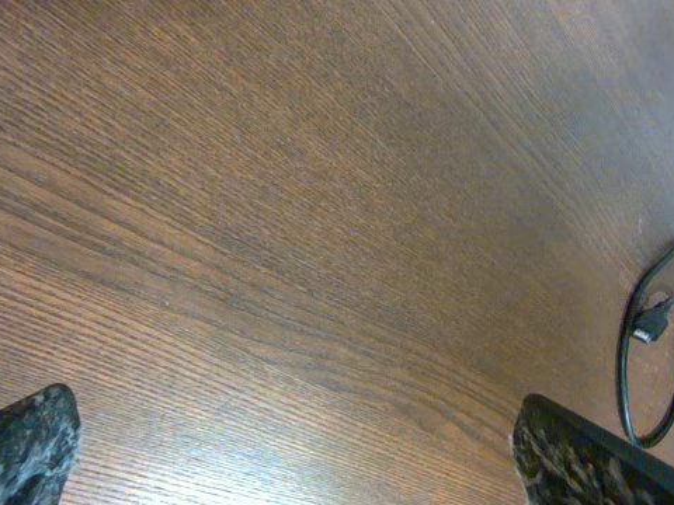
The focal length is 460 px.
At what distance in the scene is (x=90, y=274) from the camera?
0.501ft

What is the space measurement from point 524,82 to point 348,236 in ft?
0.548

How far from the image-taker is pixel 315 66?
0.202 meters

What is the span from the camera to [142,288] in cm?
16.4

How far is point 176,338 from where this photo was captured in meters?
0.172

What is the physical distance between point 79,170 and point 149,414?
3.66 inches

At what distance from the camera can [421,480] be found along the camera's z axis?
0.259m

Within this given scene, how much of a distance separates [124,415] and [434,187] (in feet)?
0.606

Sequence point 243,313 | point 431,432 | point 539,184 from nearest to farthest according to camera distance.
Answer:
point 243,313
point 431,432
point 539,184

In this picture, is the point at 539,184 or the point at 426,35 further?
the point at 539,184

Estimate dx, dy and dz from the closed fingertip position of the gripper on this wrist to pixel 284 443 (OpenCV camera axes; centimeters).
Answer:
(-1.6, 5.2, 10.9)

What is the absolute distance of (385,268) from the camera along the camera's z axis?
0.234 meters

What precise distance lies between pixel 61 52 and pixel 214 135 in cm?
5.8

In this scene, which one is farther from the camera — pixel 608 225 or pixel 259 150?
pixel 608 225

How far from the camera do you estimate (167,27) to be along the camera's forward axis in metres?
0.164

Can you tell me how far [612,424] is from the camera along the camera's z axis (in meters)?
0.393

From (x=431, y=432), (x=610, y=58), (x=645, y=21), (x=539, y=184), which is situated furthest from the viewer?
(x=645, y=21)

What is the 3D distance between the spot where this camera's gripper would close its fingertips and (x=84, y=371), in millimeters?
100

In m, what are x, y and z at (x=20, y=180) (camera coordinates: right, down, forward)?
(-0.102, -0.023, 0.139)

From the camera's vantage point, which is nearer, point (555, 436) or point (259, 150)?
point (555, 436)

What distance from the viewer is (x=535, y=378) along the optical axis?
0.320 meters

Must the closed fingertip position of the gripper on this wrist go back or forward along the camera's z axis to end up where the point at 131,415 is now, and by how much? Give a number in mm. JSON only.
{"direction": "forward", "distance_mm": 69}

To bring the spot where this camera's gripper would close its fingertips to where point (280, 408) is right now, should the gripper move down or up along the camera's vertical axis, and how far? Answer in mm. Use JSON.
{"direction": "down", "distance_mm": 36}

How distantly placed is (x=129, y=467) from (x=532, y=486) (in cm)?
14.1

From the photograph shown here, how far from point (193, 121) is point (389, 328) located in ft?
0.455

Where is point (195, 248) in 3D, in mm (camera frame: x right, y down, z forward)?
(-55, -1, 175)

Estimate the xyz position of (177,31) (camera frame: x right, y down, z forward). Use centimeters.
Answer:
(-6.0, -8.3, 16.6)
